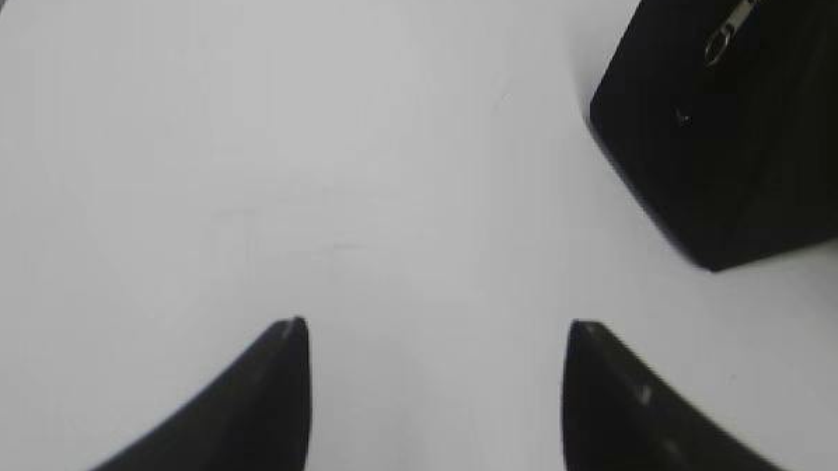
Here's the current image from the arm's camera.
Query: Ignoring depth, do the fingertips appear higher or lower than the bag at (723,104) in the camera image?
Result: lower
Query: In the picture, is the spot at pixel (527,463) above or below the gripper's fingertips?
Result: below
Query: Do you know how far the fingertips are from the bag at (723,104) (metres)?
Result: 0.296 m
